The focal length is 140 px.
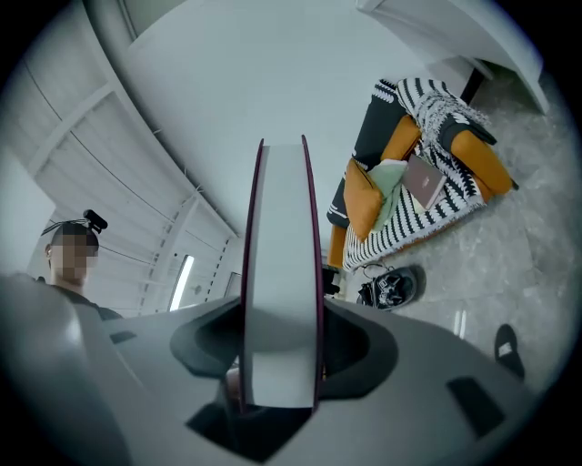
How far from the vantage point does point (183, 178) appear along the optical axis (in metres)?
1.67

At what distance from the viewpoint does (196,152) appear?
4.324 ft

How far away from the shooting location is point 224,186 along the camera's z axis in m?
1.86

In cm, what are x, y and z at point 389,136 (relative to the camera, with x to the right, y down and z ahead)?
(65.2, -59.3, 61.7)

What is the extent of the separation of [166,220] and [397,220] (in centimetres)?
269.4

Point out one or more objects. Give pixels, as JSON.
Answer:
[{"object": "sofa", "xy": [437, 197]}]

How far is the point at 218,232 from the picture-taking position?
127.76 inches

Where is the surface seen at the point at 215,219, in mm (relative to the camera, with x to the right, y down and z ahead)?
(-1583, -310, 2968)

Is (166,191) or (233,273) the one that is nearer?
(166,191)

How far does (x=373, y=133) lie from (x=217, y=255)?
149.20 inches

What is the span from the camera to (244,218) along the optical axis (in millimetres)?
2786

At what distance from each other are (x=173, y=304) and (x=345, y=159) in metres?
2.88

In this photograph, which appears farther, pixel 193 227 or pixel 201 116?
pixel 193 227

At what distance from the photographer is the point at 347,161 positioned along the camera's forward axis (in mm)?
1031

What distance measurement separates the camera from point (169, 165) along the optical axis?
1376 mm

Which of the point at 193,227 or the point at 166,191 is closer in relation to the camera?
the point at 166,191

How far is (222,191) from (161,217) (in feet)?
3.34

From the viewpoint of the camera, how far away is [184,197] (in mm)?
1978
